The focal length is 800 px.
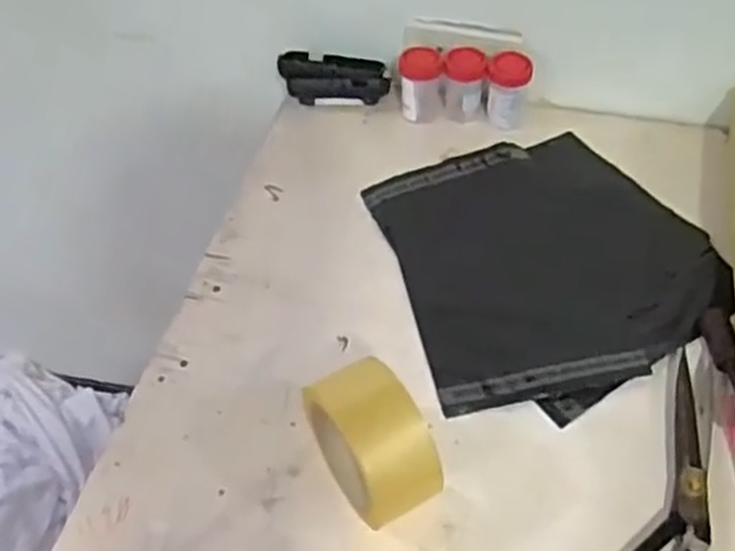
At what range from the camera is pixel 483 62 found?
2.592 feet

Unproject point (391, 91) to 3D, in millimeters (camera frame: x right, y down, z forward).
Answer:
(26, -198, 853)

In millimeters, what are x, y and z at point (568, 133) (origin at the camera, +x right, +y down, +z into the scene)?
(207, -147, 813)

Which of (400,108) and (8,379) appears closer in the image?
(400,108)

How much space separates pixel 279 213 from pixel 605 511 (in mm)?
390

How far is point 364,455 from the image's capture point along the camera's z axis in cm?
49.4

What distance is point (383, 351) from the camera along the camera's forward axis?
2.098ft

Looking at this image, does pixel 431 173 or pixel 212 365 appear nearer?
pixel 212 365

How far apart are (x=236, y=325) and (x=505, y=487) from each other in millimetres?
250

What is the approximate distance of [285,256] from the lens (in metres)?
0.707

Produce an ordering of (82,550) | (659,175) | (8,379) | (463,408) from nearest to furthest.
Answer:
(82,550) → (463,408) → (659,175) → (8,379)

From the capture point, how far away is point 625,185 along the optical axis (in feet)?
2.528

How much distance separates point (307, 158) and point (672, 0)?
400 millimetres

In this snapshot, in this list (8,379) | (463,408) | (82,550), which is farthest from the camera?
(8,379)

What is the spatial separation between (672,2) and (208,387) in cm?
58.5

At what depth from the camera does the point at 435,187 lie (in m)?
0.760

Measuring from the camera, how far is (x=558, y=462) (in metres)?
0.572

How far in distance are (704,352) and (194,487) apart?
0.402 meters

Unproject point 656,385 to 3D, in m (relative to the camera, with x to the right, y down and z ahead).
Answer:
(0.223, 0.085, 0.604)

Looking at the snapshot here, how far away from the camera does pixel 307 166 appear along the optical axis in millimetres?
792

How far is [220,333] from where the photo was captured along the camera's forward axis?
0.649 metres

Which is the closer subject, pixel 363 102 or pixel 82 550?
pixel 82 550

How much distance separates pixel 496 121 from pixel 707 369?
13.26 inches
